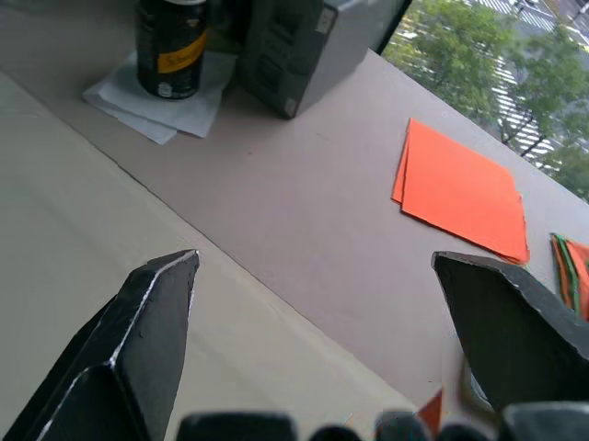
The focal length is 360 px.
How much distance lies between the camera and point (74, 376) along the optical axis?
0.056 m

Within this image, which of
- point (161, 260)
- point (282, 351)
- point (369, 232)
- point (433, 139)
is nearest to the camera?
point (161, 260)

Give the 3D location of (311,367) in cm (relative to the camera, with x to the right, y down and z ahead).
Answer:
(1.1, 9.8, 23.4)

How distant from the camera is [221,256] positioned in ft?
0.839

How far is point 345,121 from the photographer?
402mm

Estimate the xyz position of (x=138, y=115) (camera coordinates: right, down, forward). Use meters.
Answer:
(-0.130, -0.085, 0.296)

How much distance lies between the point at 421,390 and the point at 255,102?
292 millimetres

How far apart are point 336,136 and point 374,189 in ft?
0.234

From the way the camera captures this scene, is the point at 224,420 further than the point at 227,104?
No

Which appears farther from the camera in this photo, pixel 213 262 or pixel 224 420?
pixel 213 262

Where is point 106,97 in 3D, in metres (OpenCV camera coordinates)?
(-0.157, -0.100, 0.295)

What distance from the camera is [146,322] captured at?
0.223 ft

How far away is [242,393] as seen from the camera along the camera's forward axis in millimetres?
212

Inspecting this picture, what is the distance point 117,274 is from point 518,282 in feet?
0.718

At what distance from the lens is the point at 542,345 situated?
63 mm

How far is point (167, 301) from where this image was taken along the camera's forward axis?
0.258 feet

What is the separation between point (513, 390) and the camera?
2.77 inches

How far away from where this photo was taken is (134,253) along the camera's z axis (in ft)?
0.768

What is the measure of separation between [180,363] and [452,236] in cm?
33.8

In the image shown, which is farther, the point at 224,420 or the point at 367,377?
the point at 367,377

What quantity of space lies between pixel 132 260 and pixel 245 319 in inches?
3.26

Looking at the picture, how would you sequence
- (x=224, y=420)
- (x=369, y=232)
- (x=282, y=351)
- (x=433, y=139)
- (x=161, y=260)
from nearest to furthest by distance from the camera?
(x=224, y=420) < (x=161, y=260) < (x=282, y=351) < (x=369, y=232) < (x=433, y=139)

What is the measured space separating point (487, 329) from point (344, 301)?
19.4cm
